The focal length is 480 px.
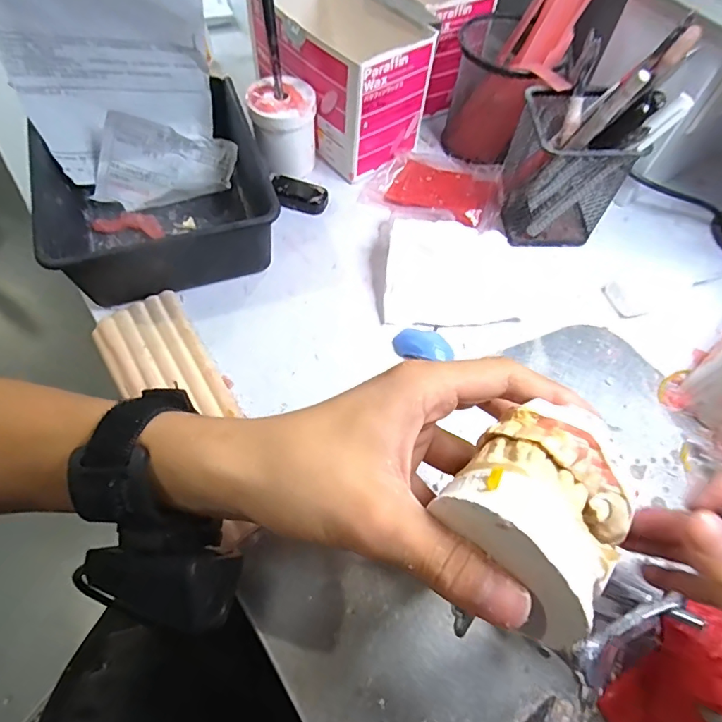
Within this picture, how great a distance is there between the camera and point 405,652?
263 mm

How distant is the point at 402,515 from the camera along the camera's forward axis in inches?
6.39

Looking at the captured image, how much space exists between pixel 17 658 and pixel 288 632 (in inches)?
56.66

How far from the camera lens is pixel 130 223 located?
396mm

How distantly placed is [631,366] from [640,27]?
0.853 feet

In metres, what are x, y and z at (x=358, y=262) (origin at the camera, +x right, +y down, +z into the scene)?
(-0.002, -0.081, 0.397)

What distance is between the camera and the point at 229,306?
1.216 ft

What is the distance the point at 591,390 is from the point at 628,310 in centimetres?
8.6

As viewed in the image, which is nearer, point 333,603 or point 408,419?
point 408,419

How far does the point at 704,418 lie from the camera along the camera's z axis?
0.339 metres

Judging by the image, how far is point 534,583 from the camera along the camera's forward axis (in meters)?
0.155

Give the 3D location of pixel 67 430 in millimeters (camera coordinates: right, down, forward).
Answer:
(-126, 30, 206)

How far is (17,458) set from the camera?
20.4 cm

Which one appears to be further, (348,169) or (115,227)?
(348,169)

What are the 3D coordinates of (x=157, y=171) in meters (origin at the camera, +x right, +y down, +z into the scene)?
(-0.174, -0.162, 0.411)

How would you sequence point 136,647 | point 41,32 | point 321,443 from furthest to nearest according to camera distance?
point 136,647 → point 41,32 → point 321,443

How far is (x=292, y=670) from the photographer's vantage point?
25.8 centimetres

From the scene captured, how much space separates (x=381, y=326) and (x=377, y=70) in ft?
0.630

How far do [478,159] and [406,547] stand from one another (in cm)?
40.4

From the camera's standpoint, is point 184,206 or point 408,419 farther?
point 184,206

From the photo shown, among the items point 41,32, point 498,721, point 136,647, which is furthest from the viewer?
point 136,647

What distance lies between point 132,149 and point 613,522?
0.428 meters

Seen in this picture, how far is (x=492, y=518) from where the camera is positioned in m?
0.152
